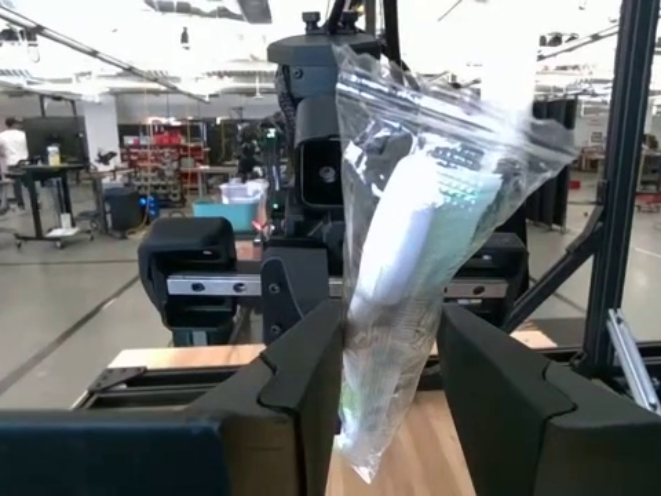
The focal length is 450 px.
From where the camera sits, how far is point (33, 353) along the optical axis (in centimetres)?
269.7

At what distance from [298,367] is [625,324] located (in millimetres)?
706

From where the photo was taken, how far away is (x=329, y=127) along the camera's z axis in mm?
219

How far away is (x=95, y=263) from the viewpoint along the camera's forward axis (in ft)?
15.09

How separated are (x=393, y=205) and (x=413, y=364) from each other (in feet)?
0.16

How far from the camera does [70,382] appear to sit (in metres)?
2.35

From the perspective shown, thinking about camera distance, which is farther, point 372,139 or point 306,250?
point 306,250

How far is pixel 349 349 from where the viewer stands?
0.368 ft

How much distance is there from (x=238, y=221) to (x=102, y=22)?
417.9 cm

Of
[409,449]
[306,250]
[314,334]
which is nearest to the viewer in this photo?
[314,334]

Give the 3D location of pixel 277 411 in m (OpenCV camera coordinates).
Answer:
(-0.007, 0.021, 0.059)

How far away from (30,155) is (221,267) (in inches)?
236.48

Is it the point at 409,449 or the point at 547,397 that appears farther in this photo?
the point at 409,449

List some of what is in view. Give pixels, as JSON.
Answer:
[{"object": "green toothbrush", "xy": [405, 236]}]

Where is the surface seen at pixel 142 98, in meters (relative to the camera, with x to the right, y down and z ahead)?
(-2.139, -1.705, 5.174)

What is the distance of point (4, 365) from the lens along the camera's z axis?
8.409 ft

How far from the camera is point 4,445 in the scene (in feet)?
0.12

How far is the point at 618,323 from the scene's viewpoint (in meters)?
0.62
